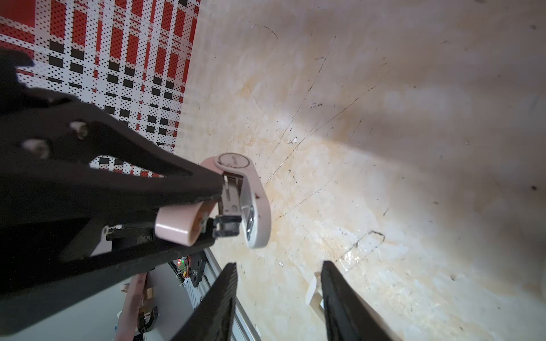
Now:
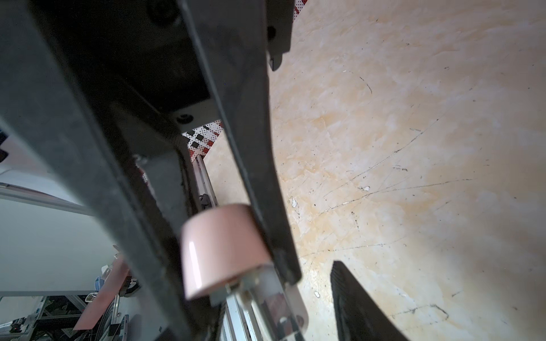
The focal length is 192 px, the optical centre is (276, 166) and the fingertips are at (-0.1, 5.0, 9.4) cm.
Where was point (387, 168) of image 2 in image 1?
[306, 111]
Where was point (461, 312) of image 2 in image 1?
[394, 228]
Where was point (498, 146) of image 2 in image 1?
[390, 38]
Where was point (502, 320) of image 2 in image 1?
[428, 219]
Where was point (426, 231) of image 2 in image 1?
[350, 160]
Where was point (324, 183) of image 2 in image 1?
[262, 152]
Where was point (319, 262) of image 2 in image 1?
[275, 232]
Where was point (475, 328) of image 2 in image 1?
[408, 239]
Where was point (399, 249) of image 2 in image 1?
[333, 188]
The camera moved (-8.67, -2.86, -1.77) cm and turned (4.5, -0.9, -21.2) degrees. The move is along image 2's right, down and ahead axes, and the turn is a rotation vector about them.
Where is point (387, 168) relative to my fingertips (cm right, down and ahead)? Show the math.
Same point in image 1: (306, 111)
Lens distortion: small
Corrected for the turn = (306, 111) rotated by (-4.5, 0.9, 21.2) degrees = (323, 141)
Shift in x = 323 - 387 = -64 px
Pixels from centre = 323 - 276 = 47 px
Depth = (focal length × move right - pixels from centre × move ahead) / shift = (192 × (-8.67) - 47 × (-1.77)) / (-64) = (-1664.64 - (-83.19)) / (-64) = -1581.45 / (-64) = 24.7 cm
Right of the camera = (x - centre x) × depth / focal length = (387 - 276) × 24.7 / 192 = 14.3 cm
Down from the camera = (y - centre y) × depth / focal length = (168 - 166) × 24.7 / 192 = 0.3 cm
Offset = (right, down, depth) - fingertips = (14.3, 0.3, 24.7) - (-0.1, 5.0, 9.4) = (14.4, -4.7, 15.3) cm
Between the fingers? no
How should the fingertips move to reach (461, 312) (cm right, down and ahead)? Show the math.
Same point in image 1: (394, 228)
Lens distortion: small
Corrected for the turn = (394, 228) rotated by (-4.5, 0.9, 21.2) degrees = (368, 287)
Shift in x = 368 - 461 = -93 px
Pixels from centre = 368 - 276 = 92 px
Depth = (focal length × move right - pixels from centre × move ahead) / shift = (192 × (-8.67) - 92 × (-1.77)) / (-93) = (-1664.64 - (-162.84)) / (-93) = -1501.8 / (-93) = 16.1 cm
Right of the camera ≈ 15.6 cm
Down from the camera ≈ 11.6 cm
Offset = (right, down, depth) - fingertips = (15.6, 11.6, 16.1) - (-0.1, 5.0, 9.4) = (15.7, 6.6, 6.7) cm
Between the fingers? no
